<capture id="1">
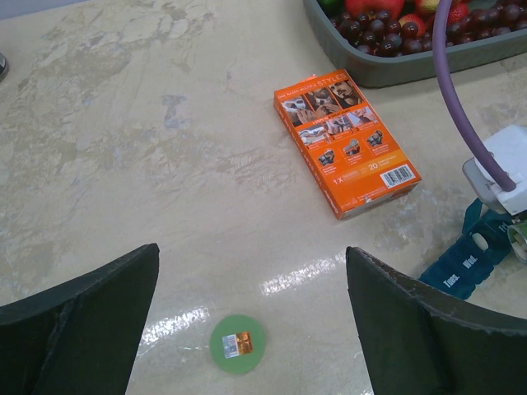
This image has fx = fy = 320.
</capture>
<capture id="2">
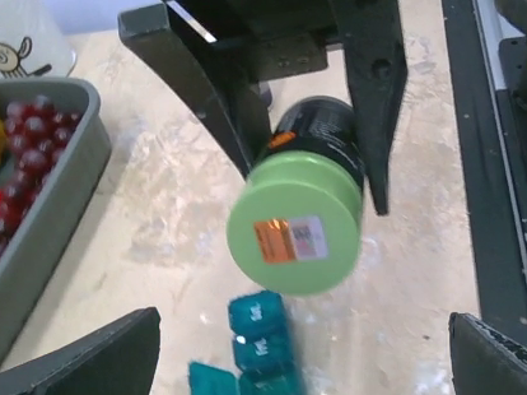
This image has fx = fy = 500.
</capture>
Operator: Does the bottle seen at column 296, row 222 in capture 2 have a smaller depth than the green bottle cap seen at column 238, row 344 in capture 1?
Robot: Yes
